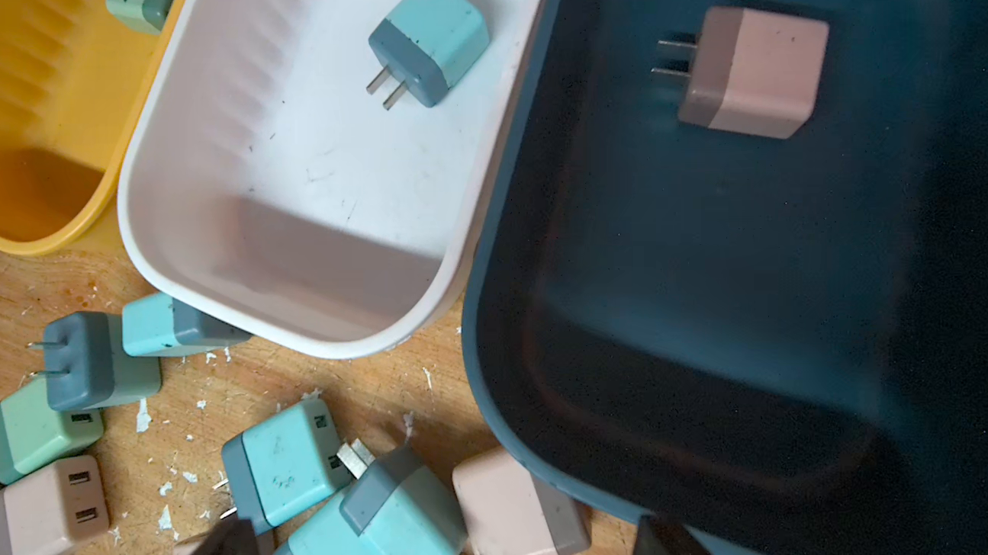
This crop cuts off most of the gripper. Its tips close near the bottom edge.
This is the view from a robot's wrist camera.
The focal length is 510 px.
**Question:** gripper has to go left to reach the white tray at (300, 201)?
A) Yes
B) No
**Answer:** A

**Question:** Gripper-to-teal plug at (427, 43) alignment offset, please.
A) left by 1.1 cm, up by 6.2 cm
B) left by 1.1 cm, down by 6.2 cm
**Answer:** A

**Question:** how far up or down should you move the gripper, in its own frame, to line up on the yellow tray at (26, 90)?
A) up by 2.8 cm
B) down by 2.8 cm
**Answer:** A

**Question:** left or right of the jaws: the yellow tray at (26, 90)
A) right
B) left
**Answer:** B

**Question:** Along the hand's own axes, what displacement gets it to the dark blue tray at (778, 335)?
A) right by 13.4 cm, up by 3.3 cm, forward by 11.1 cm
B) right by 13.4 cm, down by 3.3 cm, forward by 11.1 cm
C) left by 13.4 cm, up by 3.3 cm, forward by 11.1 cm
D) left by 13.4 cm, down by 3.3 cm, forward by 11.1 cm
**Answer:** B

